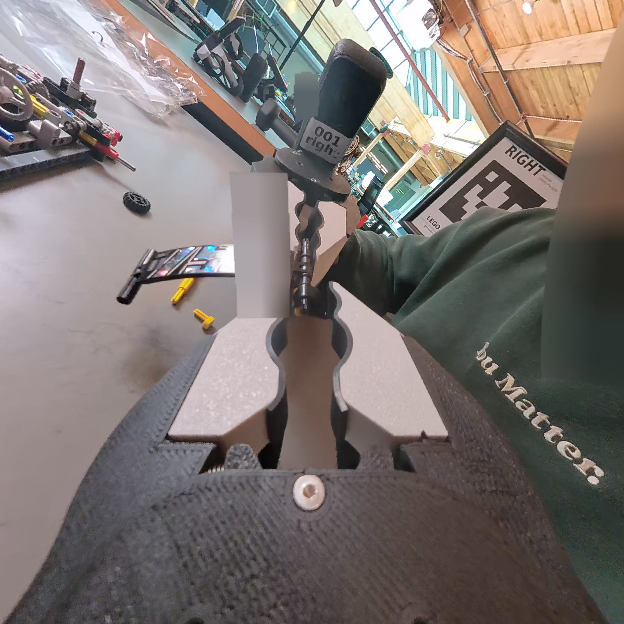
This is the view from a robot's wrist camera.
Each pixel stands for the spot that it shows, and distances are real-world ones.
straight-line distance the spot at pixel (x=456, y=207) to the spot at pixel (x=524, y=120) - 529 cm
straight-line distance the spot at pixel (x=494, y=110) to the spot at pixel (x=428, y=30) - 170 cm
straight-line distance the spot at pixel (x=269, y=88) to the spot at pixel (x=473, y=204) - 98 cm
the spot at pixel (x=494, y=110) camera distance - 428 cm
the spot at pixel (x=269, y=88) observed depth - 109 cm
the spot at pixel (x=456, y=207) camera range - 67 cm
